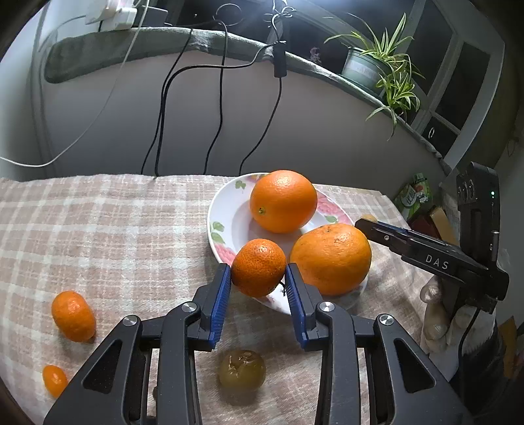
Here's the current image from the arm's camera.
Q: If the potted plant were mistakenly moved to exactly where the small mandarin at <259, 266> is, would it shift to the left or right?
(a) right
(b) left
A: (b)
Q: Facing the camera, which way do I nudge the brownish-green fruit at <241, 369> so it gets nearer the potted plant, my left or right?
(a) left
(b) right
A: (a)
